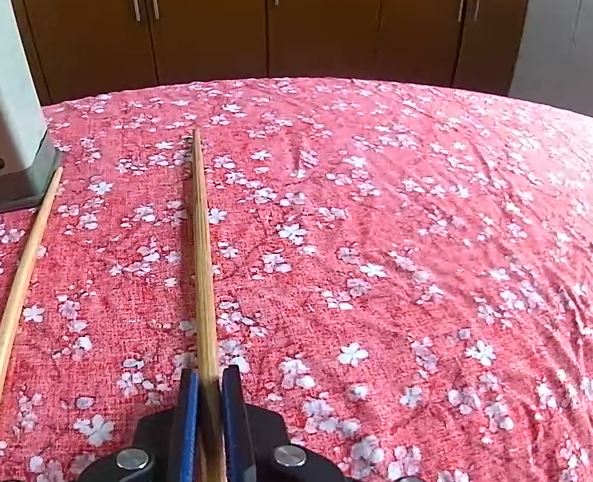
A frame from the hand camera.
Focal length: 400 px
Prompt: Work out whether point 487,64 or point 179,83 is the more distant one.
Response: Point 487,64.

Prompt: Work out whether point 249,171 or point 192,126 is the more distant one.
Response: Point 192,126.

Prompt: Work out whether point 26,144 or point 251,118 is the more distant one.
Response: Point 251,118.

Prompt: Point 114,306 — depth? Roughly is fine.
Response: 14 cm.

